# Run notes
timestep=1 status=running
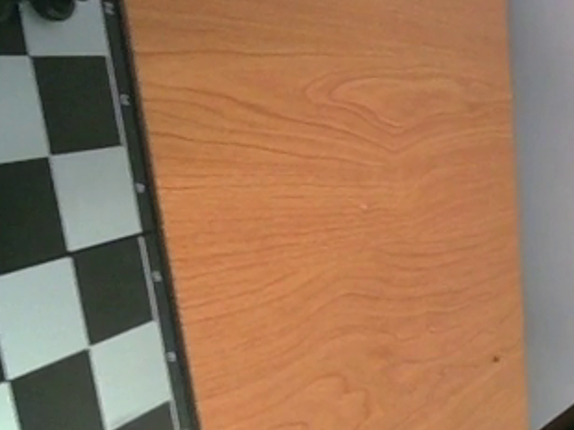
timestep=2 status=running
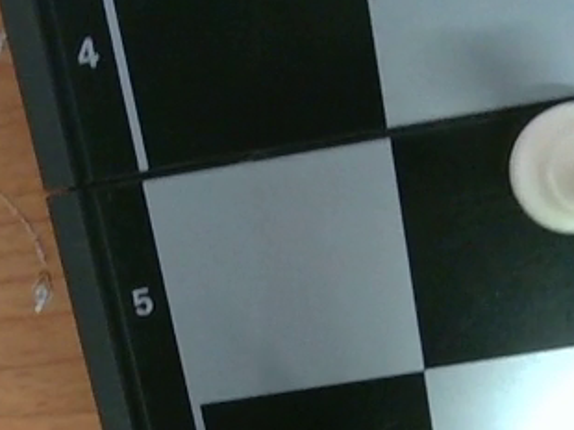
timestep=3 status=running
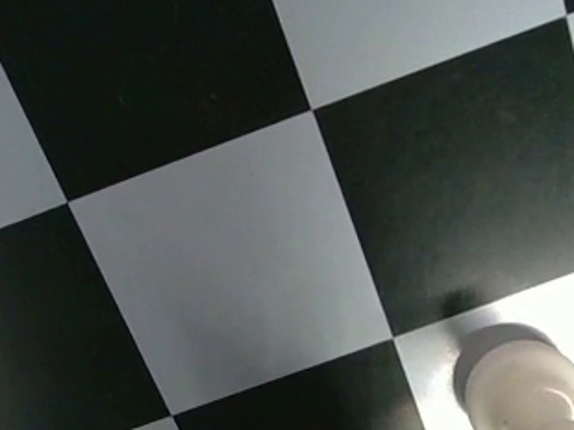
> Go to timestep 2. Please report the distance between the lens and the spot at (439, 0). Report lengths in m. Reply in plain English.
Judging by eye, the spot at (439, 0) is 0.091 meters from the camera.
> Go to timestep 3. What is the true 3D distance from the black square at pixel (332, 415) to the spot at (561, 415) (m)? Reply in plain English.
Measured point to point, the black square at pixel (332, 415) and the spot at (561, 415) are 0.030 meters apart.
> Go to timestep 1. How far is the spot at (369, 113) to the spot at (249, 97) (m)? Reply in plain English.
The Euclidean distance from the spot at (369, 113) to the spot at (249, 97) measures 0.115 meters.
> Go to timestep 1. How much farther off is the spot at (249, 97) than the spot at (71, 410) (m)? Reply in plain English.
With the spot at (71, 410) set to zero depth, the spot at (249, 97) sits at 0.110 meters.
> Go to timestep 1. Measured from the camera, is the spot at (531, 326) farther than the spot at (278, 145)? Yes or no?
yes
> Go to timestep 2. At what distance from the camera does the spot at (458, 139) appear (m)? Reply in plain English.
Relative to the camera, the spot at (458, 139) sits at a depth of 0.093 meters.
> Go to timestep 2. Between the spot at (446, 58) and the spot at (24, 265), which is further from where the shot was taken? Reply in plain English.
In terms of distance to the camera, between the spot at (24, 265) and the spot at (446, 58) the larger belongs to the spot at (24, 265).
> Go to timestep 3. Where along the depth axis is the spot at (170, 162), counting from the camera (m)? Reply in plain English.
The distance between the camera and the spot at (170, 162) comes out to 0.088 meters.
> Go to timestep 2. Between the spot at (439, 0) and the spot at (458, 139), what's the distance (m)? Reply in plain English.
The real-world distance between the spot at (439, 0) and the spot at (458, 139) is approximately 0.017 meters.
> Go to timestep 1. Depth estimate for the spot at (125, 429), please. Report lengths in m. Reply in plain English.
Relative to the camera, the spot at (125, 429) sits at a depth of 0.254 meters.
